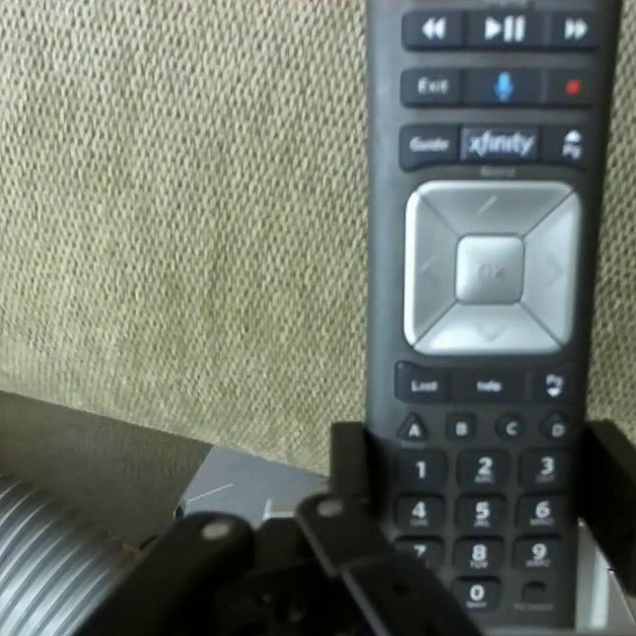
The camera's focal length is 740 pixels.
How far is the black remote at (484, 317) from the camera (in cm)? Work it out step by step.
True span ≈ 4.6 cm
Edge pixels: (368, 317), (591, 318)
Span in pixels = √((591 − 368)² + (318 − 317)²) = 223 px
Depth = focal length × true span ÷ span in pixels = 740 × 4.6 ÷ 223 = 15.3 cm
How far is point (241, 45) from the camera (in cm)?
23.6
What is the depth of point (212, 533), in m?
0.115
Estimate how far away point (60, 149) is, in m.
0.253
